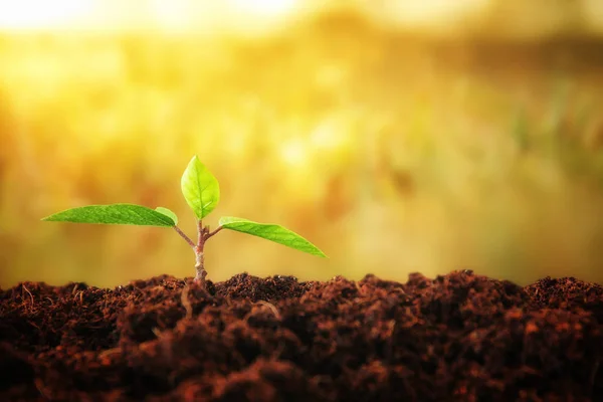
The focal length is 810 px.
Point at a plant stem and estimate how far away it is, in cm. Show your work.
Location: (199, 249)
Opposite edges: (199, 281), (200, 219)
Span in the image = √((200 - 199)² + (281 - 219)²) = 62 px
Real span ≈ 2.9 cm
Depth = focal length · real span / span in the image = 810 · 2.9 / 62 = 37.9 cm
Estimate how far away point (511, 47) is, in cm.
49.6
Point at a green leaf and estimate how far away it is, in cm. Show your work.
Location: (114, 215)
Opposite edges: (43, 218), (171, 217)
Span in the image = √((171 - 43)² + (218 - 217)²) = 128 px
Real span ≈ 5.8 cm
Depth = focal length · real span / span in the image = 810 · 5.8 / 128 = 36.7 cm
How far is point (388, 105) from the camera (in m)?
0.504
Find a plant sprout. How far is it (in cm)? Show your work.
Location: (199, 204)
Opposite edges: (44, 218), (324, 254)
Span in the image = √((324 - 44)² + (254 - 218)²) = 282 px
Real span ≈ 13.0 cm
Depth = focal length · real span / span in the image = 810 · 13.0 / 282 = 37.3 cm
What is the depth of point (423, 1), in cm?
50.4
